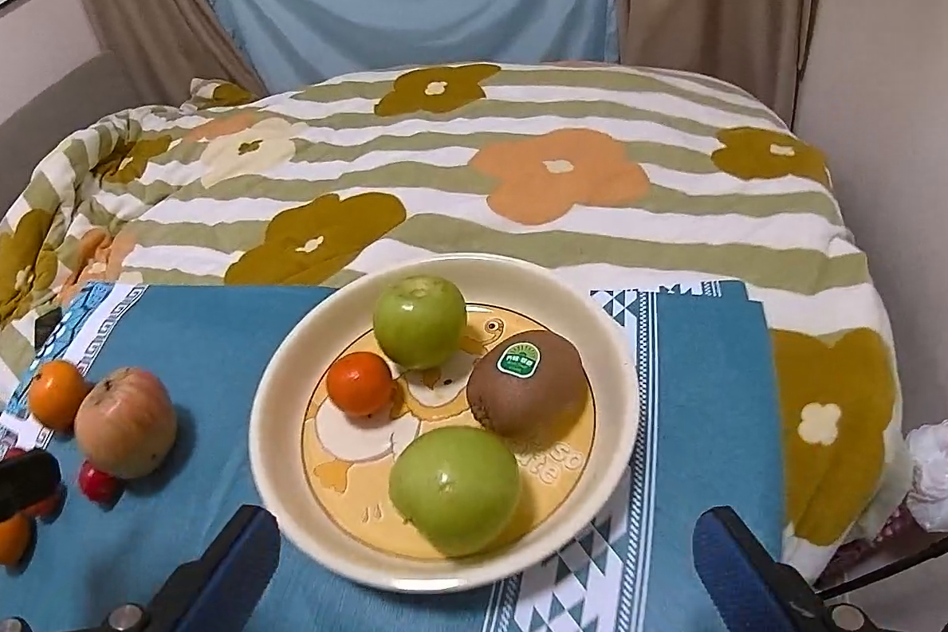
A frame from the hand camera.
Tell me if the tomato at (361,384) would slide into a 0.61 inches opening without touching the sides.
No.
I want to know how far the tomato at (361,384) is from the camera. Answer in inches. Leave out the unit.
9.9
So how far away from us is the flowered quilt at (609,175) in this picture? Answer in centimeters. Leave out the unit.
71.4
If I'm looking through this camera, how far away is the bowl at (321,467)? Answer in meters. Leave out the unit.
0.252
